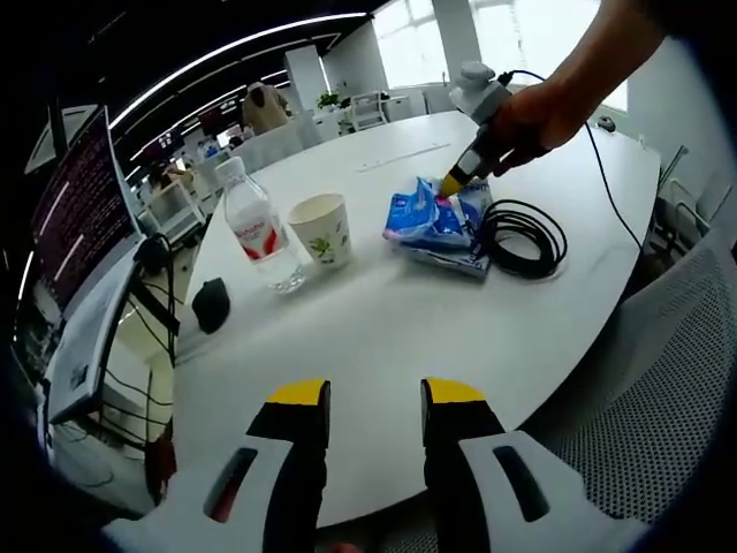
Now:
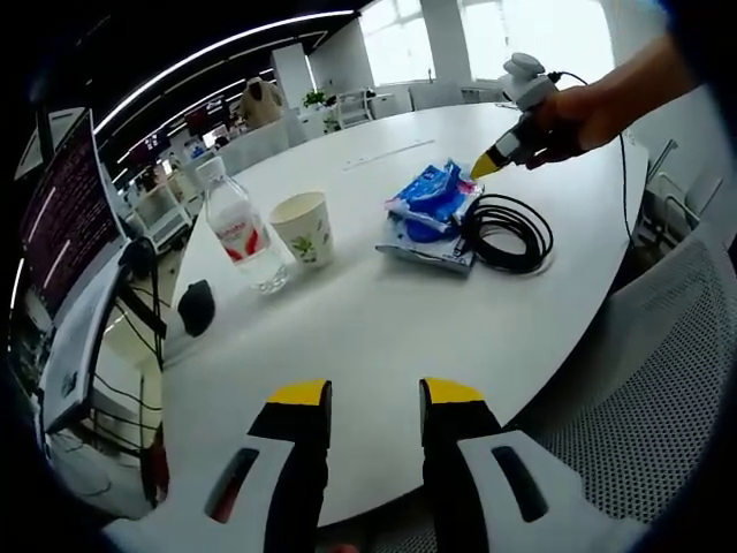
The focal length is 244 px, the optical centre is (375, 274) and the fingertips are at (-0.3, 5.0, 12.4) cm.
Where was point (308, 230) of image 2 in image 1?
[326, 232]
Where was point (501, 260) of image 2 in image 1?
[516, 265]
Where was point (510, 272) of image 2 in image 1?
[525, 277]
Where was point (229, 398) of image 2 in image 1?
[240, 395]
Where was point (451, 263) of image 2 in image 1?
[467, 267]
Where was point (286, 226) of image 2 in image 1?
[304, 227]
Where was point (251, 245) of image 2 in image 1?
[269, 245]
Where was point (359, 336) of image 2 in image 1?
[375, 337]
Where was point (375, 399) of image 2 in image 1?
[385, 399]
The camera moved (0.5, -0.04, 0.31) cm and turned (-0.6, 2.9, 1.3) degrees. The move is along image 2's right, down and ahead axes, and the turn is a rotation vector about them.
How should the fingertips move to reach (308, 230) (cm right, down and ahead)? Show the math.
Match in image 1: (326, 232)
Lens distortion: small
With the camera's turn undone = (326, 232) rotated by (0.6, -2.9, -1.3) degrees = (312, 230)
Disparity in x = 312 − 308 = 4 px, too small to triangulate
Estimated depth ≈ 26.0 cm
Right of the camera ≈ -7.5 cm
Down from the camera ≈ -4.8 cm
Offset = (right, down, depth) − fingertips = (-7.5, -4.8, 26.0) − (-0.3, 5.0, 12.4) = (-7.2, -9.8, 13.6) cm
Would closing now pinch that exact spot? no
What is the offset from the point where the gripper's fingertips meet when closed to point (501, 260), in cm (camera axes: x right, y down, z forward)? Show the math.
Match in image 1: (516, 265)
Lens distortion: too large to triangulate
Estimated depth ≈ 23.3 cm
Right of the camera ≈ 13.3 cm
Down from the camera ≈ -1.4 cm
Offset = (right, down, depth) − fingertips = (13.3, -1.4, 23.3) − (-0.3, 5.0, 12.4) = (13.6, -6.4, 10.9) cm
Would closing now pinch that exact spot? no
